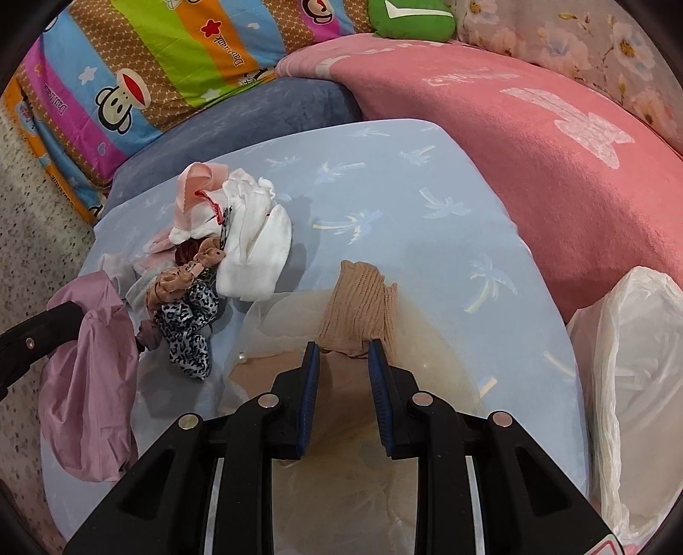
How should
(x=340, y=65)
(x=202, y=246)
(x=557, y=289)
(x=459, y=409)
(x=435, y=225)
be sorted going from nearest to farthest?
(x=459, y=409) → (x=202, y=246) → (x=435, y=225) → (x=557, y=289) → (x=340, y=65)

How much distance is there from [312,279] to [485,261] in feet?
0.43

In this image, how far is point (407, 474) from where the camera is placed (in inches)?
4.49

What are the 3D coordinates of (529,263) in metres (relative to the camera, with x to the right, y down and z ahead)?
(0.147, -0.019, 0.171)

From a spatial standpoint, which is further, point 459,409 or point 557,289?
point 557,289

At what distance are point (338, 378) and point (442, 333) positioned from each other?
0.239ft

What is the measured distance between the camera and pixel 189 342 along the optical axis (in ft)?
0.54

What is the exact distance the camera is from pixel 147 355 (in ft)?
0.60

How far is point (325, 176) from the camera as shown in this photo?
26.3 cm

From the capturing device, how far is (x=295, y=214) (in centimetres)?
23.7

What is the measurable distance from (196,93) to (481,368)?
3.289ft

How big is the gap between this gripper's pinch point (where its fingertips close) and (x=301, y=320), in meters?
0.04

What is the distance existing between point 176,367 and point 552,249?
1.412ft

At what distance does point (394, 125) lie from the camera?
0.32m

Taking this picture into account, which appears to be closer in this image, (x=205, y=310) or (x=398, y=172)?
(x=205, y=310)

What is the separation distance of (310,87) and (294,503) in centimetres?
75.9

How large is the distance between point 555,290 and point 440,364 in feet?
0.92

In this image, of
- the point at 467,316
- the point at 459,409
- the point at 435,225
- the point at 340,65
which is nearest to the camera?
the point at 459,409

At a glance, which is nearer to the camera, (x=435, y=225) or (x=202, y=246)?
(x=202, y=246)

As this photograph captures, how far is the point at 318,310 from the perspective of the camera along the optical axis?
157 millimetres

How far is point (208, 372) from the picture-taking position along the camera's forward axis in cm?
16.3

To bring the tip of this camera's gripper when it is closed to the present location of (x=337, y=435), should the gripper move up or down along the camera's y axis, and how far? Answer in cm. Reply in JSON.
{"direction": "down", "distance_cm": 4.2}

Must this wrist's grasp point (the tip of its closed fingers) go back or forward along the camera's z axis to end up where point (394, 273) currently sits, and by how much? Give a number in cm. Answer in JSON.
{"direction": "forward", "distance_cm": 5.6}

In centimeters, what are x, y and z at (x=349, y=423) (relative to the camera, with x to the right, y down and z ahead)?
(0.3, 6.9, 12.2)

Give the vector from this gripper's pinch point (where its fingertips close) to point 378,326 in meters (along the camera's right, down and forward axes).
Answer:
(0.017, -0.017, 0.004)

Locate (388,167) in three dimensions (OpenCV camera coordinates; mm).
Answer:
(48, -127, 257)

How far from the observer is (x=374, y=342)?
0.12 metres
